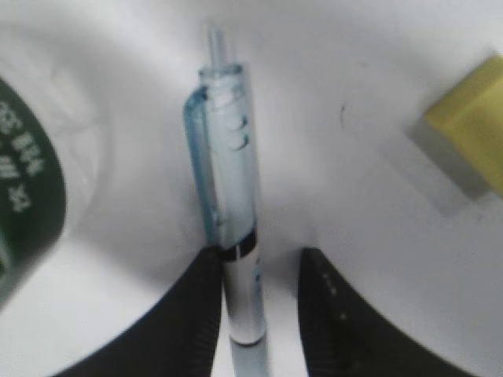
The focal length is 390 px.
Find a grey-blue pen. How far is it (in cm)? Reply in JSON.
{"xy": [215, 111], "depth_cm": 9.6}
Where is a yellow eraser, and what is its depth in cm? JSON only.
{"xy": [467, 115], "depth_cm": 8.9}
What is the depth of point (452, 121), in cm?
9.0
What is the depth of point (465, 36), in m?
0.092
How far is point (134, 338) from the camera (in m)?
0.073
